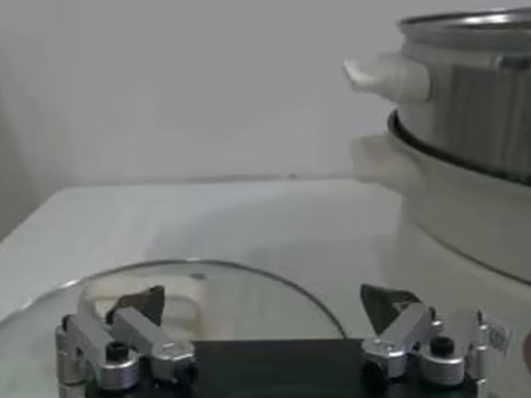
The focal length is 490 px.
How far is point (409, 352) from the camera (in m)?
0.161
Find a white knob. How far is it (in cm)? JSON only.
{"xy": [391, 76], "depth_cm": 29.8}
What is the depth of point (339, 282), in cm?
43.8
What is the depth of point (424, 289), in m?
0.330
